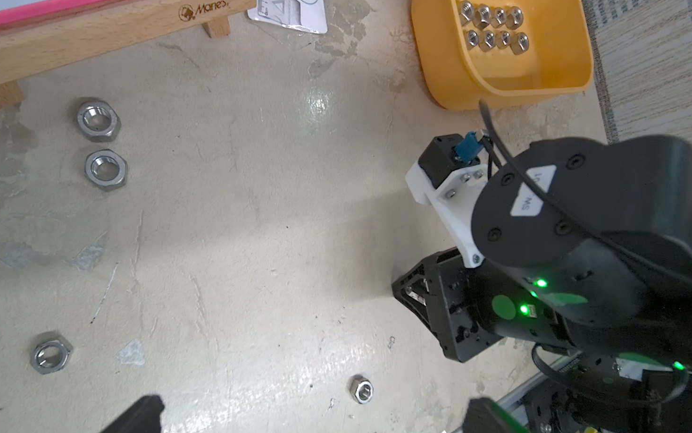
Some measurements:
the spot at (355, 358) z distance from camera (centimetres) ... 29
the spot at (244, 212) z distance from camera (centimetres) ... 26
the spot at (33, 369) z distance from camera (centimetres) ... 18
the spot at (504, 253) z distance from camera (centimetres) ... 15
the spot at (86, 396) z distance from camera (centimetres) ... 19
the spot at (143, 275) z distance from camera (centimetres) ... 21
